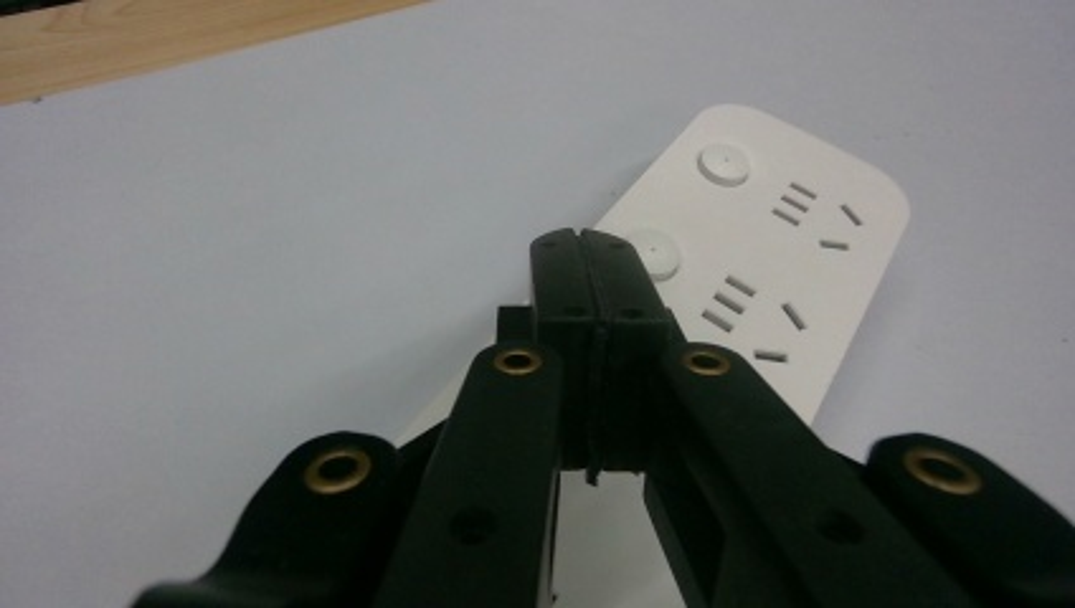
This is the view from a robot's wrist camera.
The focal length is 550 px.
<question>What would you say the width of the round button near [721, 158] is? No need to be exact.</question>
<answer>Approx. 15 millimeters</answer>
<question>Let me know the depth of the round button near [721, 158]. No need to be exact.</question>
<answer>Approx. 157 millimeters</answer>
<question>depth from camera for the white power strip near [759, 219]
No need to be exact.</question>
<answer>Approx. 148 millimeters</answer>
